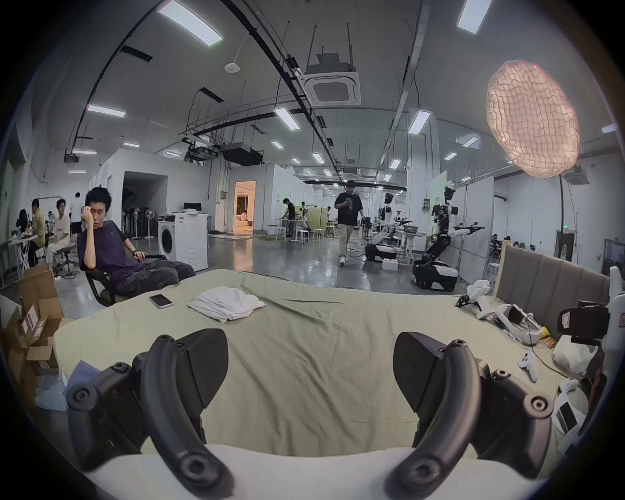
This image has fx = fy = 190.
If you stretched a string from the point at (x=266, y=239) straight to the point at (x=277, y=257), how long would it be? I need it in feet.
7.5 feet
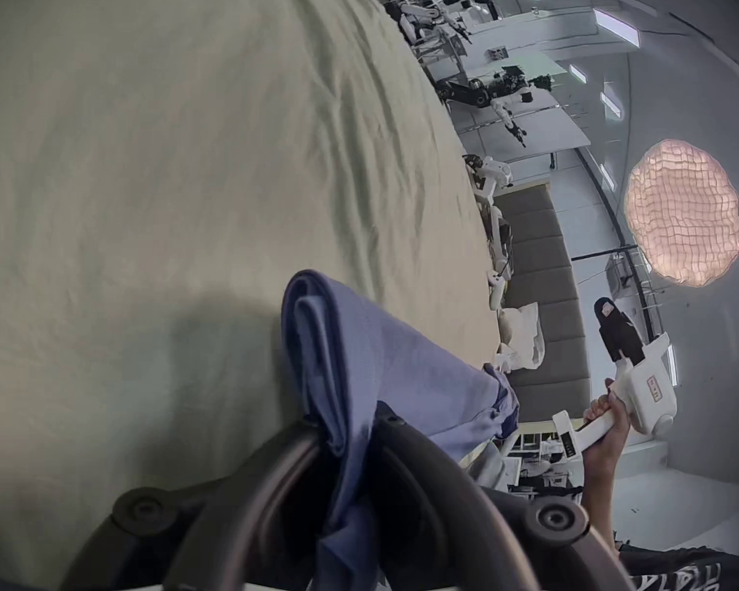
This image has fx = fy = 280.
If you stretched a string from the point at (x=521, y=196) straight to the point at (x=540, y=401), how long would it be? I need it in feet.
3.2 feet
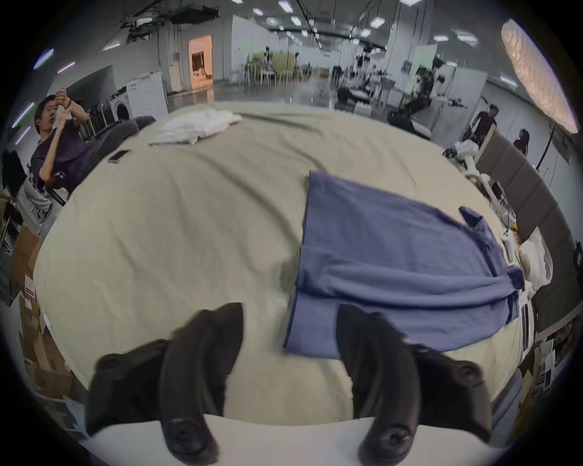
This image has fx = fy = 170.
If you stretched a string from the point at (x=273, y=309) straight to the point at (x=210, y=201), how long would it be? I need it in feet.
0.6 feet
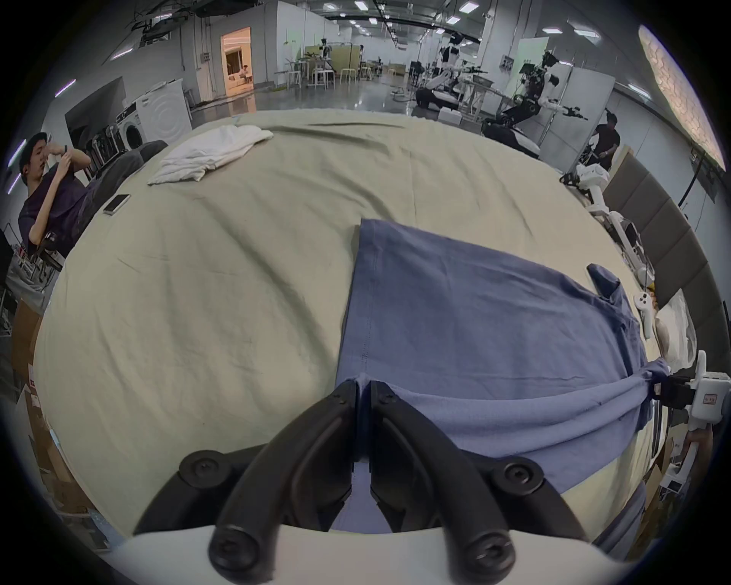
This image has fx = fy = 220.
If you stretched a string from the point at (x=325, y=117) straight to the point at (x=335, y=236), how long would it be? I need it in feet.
1.7 feet
